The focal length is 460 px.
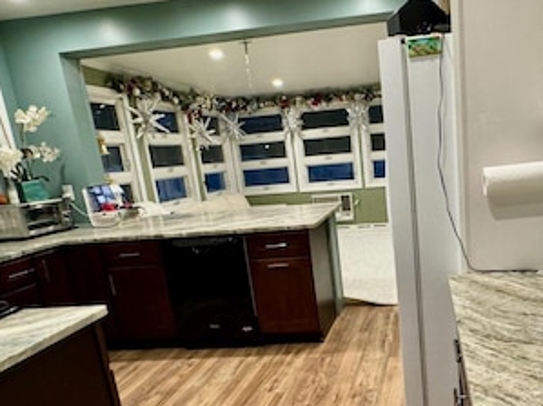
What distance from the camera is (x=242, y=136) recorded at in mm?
8535

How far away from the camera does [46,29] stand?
4.49 m

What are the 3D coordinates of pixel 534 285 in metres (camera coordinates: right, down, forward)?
(0.82, 0.25, 1.29)

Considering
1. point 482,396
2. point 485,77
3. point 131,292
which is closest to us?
point 482,396

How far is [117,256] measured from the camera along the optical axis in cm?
370

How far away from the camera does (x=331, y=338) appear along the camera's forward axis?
11.1 feet

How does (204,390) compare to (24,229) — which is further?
(24,229)

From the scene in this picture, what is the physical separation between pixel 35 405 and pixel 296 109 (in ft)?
23.2

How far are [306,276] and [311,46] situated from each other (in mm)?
3323

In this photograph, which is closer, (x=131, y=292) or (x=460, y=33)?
(x=460, y=33)

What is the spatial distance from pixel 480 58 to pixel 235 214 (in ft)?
9.73

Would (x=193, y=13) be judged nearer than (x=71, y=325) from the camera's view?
No

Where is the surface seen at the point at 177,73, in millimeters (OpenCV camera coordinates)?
(-1072, -1580, 6646)

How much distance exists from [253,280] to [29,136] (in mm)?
2404

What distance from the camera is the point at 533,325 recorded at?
1.01 m

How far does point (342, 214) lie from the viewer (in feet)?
26.1

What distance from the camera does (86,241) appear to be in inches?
147

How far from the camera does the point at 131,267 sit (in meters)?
3.67

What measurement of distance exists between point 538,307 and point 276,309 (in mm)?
2405

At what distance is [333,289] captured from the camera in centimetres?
377

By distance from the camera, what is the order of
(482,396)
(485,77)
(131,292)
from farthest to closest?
(131,292) > (485,77) > (482,396)

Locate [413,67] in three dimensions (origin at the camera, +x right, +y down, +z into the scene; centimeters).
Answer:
(50, -46, 160)

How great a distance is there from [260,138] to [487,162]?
711cm
